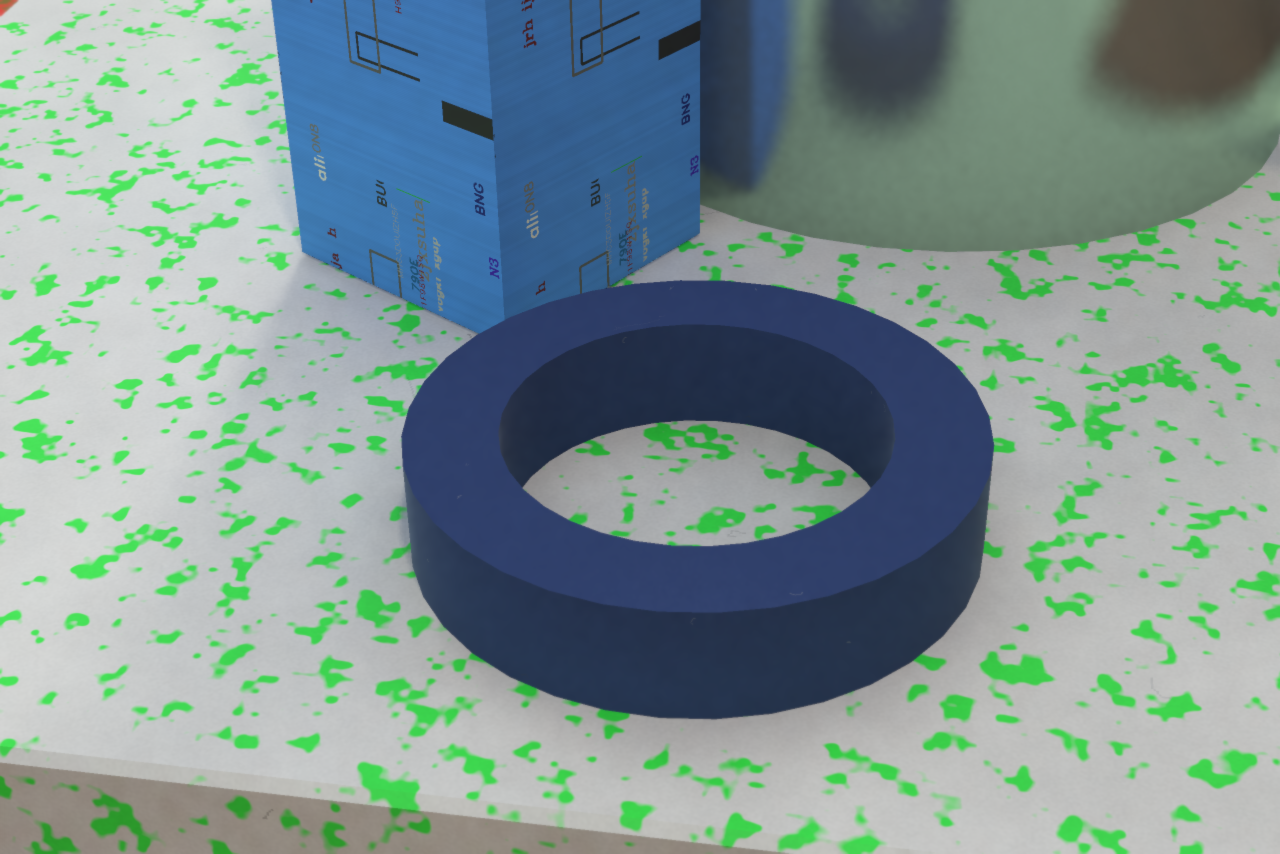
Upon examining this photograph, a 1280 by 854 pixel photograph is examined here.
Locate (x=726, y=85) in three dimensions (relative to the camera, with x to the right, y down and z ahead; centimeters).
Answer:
(2.1, -8.3, 48.7)

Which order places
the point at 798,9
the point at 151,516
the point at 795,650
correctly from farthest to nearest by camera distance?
1. the point at 798,9
2. the point at 151,516
3. the point at 795,650

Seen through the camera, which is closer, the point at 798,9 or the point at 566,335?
the point at 566,335

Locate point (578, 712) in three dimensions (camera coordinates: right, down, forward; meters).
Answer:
(-0.011, 0.050, 0.353)

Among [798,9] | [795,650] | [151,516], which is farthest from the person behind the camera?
[798,9]

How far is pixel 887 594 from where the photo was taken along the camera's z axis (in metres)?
0.348

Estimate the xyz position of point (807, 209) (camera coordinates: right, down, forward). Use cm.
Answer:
(4.1, -5.4, 49.3)

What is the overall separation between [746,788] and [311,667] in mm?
84

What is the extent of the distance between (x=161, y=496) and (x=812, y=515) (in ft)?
0.435

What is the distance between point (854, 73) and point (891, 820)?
0.662ft

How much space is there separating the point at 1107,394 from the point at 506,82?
0.479 ft

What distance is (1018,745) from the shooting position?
0.344 metres

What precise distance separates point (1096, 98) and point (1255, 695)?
169 millimetres

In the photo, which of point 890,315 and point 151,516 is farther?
point 890,315

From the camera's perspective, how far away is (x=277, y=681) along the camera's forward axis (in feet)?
1.184

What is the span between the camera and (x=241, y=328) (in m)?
0.464

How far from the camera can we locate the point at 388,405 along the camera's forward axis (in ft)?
1.431

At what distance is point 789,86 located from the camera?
47.6 centimetres

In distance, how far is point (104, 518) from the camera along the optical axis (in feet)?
1.322

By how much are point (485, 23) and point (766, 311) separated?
8.3 centimetres

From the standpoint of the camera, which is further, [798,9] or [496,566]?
[798,9]

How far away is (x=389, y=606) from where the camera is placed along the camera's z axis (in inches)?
14.89

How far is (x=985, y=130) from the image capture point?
470 mm
